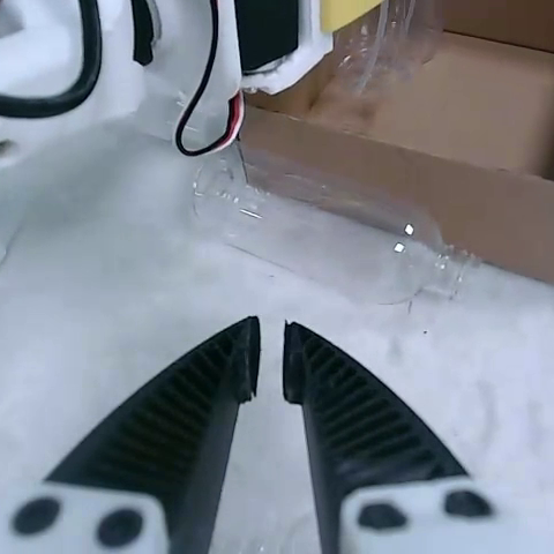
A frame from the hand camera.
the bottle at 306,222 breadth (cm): 4.4
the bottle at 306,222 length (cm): 13.1
